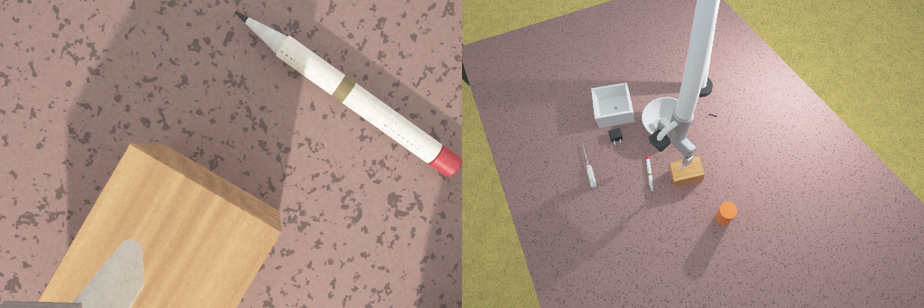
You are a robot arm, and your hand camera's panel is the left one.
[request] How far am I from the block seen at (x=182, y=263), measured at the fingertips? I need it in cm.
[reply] 4.8 cm
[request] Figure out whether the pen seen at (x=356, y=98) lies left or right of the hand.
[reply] right
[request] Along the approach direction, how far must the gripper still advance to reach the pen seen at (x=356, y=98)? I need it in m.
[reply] 0.081 m
